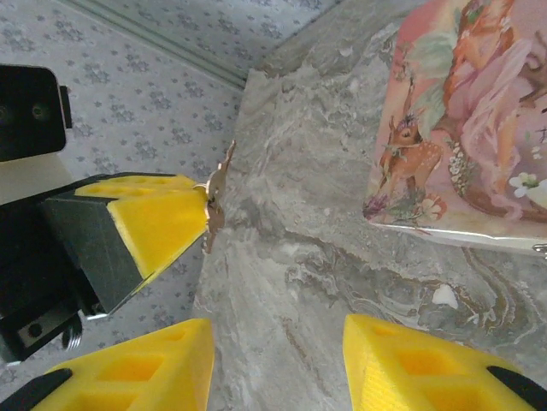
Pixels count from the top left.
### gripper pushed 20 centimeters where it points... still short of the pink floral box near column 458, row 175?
Nope.

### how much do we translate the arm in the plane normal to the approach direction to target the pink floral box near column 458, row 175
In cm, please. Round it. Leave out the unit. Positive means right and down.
[11, 0]

